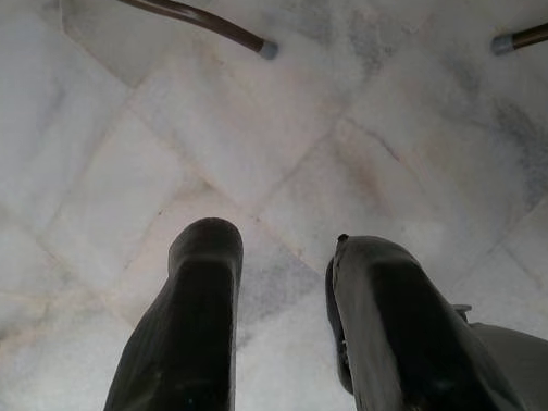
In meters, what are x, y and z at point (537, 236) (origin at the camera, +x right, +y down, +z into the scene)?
(0.364, 0.043, 0.631)

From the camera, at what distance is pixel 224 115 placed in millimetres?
667

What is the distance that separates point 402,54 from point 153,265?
0.485 meters

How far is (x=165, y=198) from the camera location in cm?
67.1

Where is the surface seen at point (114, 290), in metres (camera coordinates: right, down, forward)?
(-0.248, 0.132, 0.675)

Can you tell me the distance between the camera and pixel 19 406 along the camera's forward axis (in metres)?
0.683

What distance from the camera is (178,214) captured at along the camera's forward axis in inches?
26.32

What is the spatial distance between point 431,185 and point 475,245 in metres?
0.104

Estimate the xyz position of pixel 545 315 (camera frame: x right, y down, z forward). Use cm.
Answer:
(37.1, 15.1, 62.8)

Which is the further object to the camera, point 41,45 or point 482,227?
point 41,45

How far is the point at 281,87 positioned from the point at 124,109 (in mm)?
249

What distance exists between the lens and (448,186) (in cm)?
64.0

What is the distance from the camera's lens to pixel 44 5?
71.6 centimetres

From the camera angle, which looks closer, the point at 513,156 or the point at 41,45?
the point at 513,156

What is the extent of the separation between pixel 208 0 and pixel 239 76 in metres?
0.135

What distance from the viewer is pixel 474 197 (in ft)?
2.092

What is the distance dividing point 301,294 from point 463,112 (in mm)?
347

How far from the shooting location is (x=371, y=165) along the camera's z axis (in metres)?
0.649

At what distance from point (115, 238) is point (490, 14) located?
0.645 metres

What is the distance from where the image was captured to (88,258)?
2.236 feet
